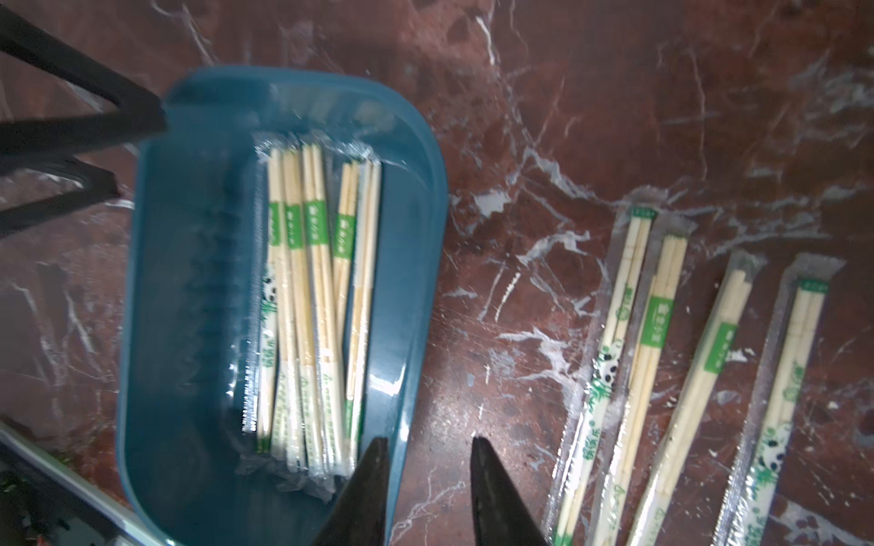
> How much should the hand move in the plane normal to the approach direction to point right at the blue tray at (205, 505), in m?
0.144 metres to the left and 0.122 metres down
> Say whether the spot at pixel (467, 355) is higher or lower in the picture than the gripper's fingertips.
higher
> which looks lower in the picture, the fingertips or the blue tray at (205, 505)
the blue tray at (205, 505)
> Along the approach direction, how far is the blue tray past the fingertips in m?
0.050 metres
